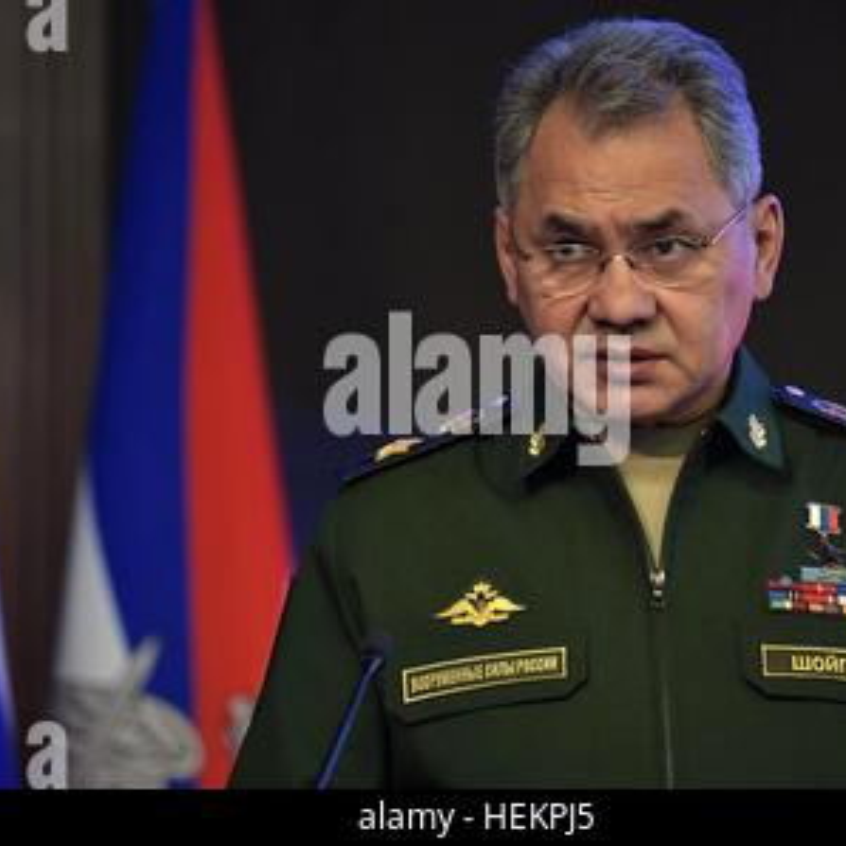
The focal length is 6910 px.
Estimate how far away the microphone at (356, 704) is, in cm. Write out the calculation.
Edges: (382, 635), (323, 790)
Physical size across the line of sight ~ 9.0 cm
Apparent size = sqrt((382 - 323)**2 + (790 - 635)**2) = 166 px
Distance = focal length * physical size / apparent size = 6910 * 9.0 / 166 = 374.6 cm
